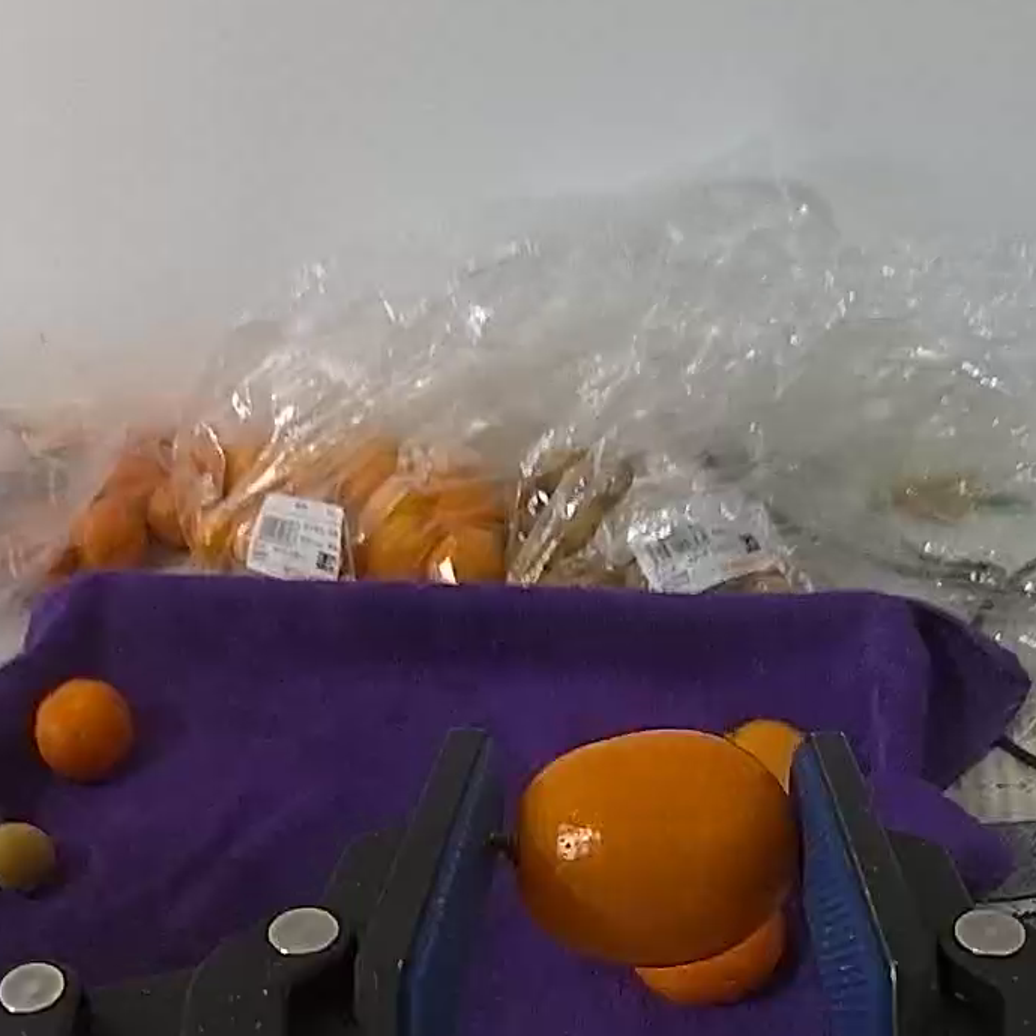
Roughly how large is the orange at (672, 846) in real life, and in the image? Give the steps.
True span ~ 3.3 cm
Edge pixels: (516, 866), (794, 832)
Span in pixels = sqrt((794 - 516)**2 + (866 - 832)**2) = 280 px
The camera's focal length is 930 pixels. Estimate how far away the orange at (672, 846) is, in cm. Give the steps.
Depth = focal length * true span / span in pixels = 930 * 3.3 / 280 = 11.0 cm
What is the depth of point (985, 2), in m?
0.344
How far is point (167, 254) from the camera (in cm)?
45.2
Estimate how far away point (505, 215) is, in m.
0.413
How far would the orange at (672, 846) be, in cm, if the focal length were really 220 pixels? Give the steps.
Depth = focal length * true span / span in pixels = 220 * 3.3 / 280 = 2.6 cm
